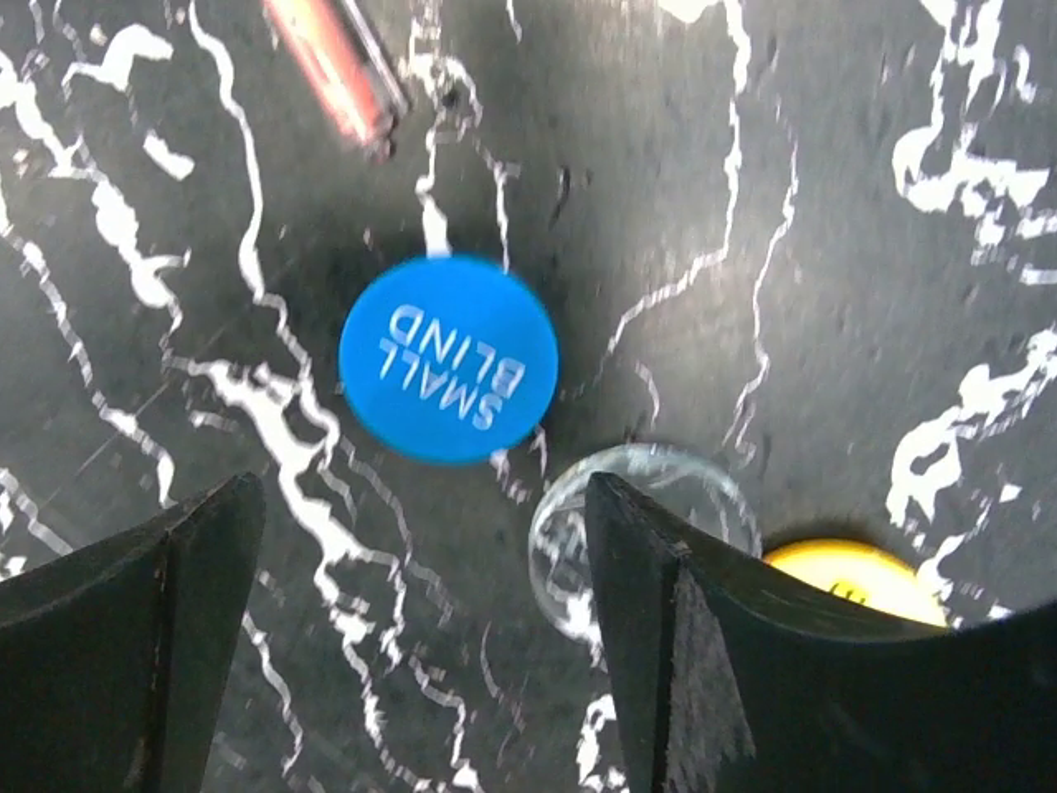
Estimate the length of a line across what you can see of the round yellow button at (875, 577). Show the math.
Actual size ≈ 4.5 cm
Edges: (782, 545), (940, 600)
Size in pixels = sqrt((940 - 782)^2 + (600 - 545)^2) = 167 px
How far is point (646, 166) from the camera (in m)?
0.148
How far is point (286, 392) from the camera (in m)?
0.175
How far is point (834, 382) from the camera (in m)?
0.165
